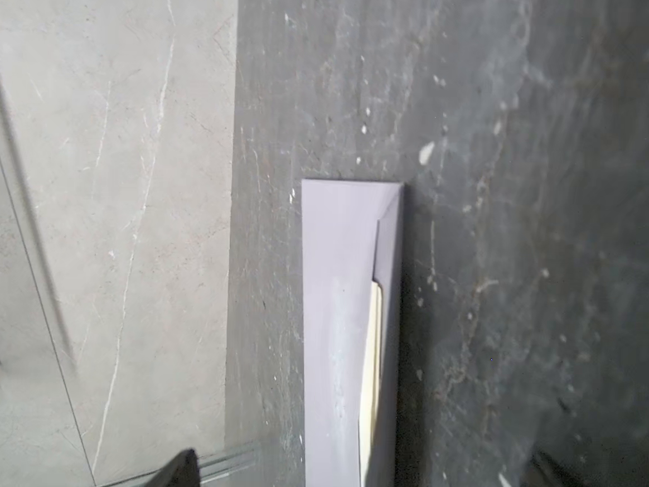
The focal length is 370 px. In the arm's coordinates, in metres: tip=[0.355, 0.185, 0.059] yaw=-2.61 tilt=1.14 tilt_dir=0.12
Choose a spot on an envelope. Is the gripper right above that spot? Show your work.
Envelope: pixel (350, 213)
Going straight down, the gripper lands at: (488, 422)
Offset right in the picture ≈ -0.084 m
Offset up in the picture ≈ 0.060 m
Picture right, in the arm's axes = (cos(yaw), sin(yaw)) = (cos(-2.61), sin(-2.61)) = (-0.862, -0.507)
Picture up, in the arm's axes = (-sin(yaw), cos(yaw)) = (0.507, -0.862)
Move = offset right × picture right + offset up × picture up = -0.084 × (-0.862, -0.507) + 0.060 × (0.507, -0.862) = (0.103, -0.009) m
New position = tip + move = (0.355, 0.185) + (0.103, -0.009) = (0.458, 0.176) m
Distance to move = √(0.103² + (-0.009)²) = 0.103 m
Lined up (within 0.02 m)? 0.103 ≥ 0.02, so no
